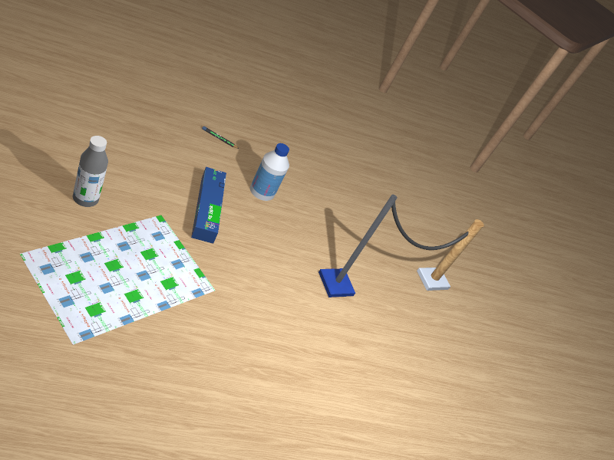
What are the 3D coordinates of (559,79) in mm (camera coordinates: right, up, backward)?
(1008, 603, -2703)

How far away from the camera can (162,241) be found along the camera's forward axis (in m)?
1.363

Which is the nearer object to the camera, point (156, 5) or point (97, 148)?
point (97, 148)

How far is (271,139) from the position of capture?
1.725m

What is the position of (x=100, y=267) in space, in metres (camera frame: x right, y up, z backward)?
(-0.387, -0.070, -1.264)

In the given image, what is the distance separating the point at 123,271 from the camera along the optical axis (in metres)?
1.278

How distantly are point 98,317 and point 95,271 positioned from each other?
4.02 inches

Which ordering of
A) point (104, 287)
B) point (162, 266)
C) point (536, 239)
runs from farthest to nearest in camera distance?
1. point (536, 239)
2. point (162, 266)
3. point (104, 287)

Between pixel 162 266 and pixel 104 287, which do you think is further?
pixel 162 266

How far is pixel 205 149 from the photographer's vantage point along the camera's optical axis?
1.602 m

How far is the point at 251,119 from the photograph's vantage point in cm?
174.8

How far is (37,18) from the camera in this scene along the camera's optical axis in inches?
66.61

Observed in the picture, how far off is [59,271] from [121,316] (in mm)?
142

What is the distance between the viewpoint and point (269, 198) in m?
1.559

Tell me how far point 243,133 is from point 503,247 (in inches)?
29.41

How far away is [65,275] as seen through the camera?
1.223 m

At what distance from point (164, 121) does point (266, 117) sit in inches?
11.39

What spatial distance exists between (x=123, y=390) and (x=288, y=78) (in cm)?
111.5

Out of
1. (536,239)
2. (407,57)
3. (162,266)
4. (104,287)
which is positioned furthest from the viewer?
(407,57)

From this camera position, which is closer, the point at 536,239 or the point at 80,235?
the point at 80,235

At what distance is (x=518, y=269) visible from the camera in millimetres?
1754

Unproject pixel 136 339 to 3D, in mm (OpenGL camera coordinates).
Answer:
(-301, -193, -1191)

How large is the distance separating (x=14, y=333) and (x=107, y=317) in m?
0.155
